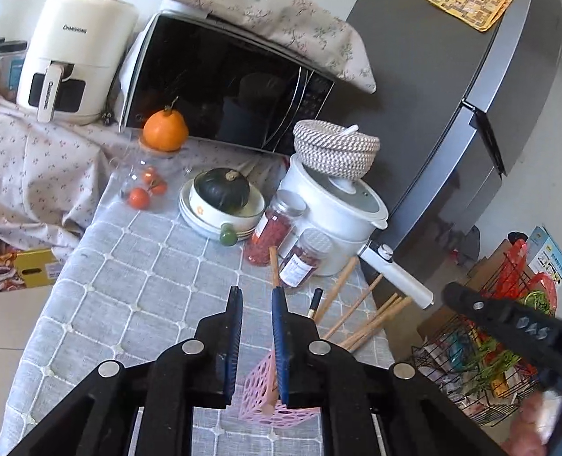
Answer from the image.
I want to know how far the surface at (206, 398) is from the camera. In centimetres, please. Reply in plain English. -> The distance from the camera to the surface at (206, 398) is 6.4 cm.
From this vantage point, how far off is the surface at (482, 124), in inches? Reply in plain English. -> Seen from the camera, the surface at (482, 124) lies at a depth of 20.7 in.
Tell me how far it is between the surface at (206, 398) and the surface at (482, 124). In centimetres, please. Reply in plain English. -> As the crow flies, the surface at (206, 398) to the surface at (482, 124) is 77.9 cm.
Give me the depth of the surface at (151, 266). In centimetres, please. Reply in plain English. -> The depth of the surface at (151, 266) is 39.6 cm.
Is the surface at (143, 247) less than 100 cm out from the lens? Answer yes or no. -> Yes.
